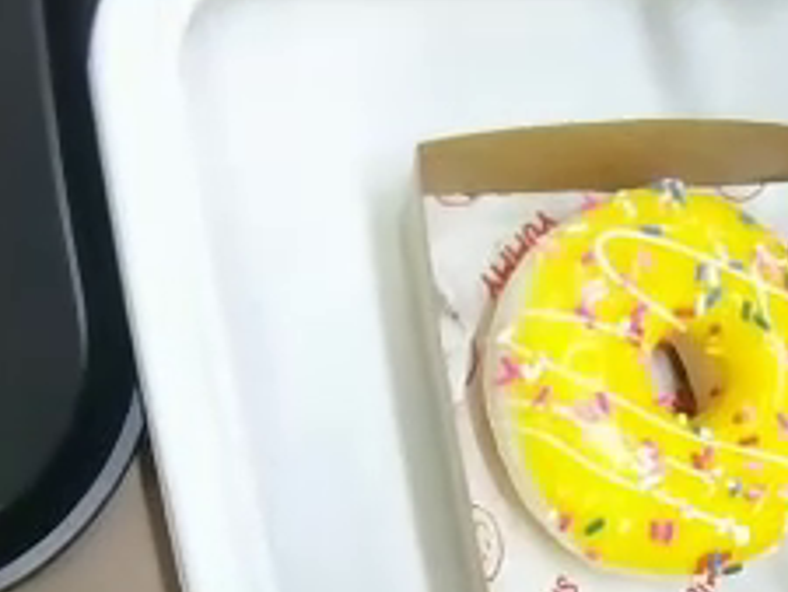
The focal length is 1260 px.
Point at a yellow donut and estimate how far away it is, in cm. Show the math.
Position in the image: (663, 296)
Edges: (663, 183), (663, 572)
Size in pixels = 572 - 183 = 389 px
True size ≈ 9.1 cm
Depth = focal length * true size / size in pixels = 1260 * 9.1 / 389 = 29.5 cm
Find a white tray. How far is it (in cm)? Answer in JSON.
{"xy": [295, 33], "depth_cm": 27.9}
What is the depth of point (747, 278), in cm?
29.5
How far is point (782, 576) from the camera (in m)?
0.330
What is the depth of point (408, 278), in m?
0.289
